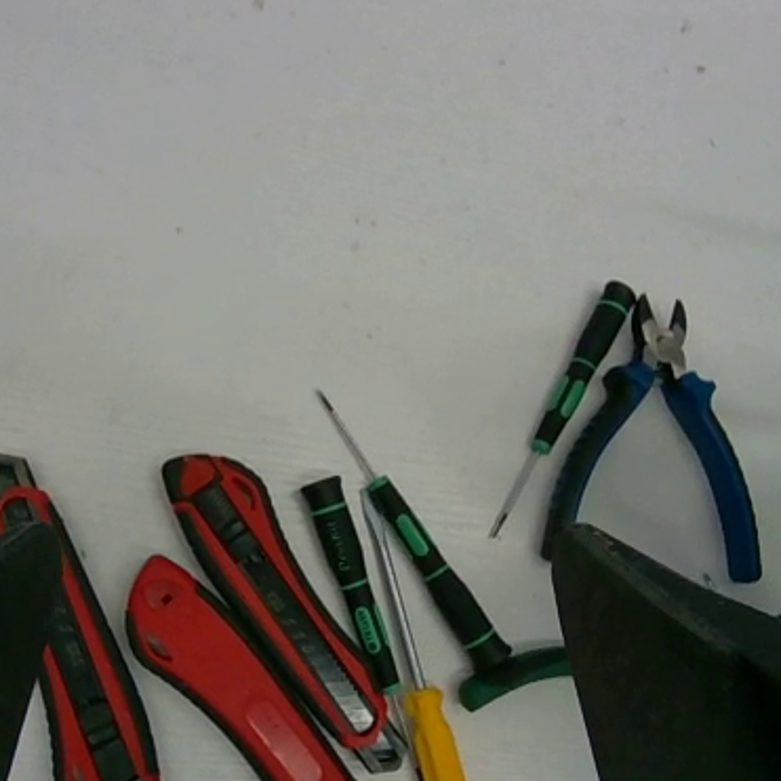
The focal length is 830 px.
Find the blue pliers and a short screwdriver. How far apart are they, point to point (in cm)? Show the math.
Blue pliers: at (628, 384), depth ≈ 39.6 cm
Short screwdriver: at (609, 316), depth ≈ 40.7 cm
Gap across the image ≈ 3.5 cm
Depth gap = 40.7 - 39.6 = 1.1 cm
Straight-line distance = √(gap across the image² + depth gap²) = √(3.5² + 1.1²) = 3.7 cm
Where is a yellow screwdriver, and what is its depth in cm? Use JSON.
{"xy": [430, 733], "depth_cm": 34.7}
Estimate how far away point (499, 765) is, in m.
0.364
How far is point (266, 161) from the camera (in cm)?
39.1
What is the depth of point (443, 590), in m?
0.363
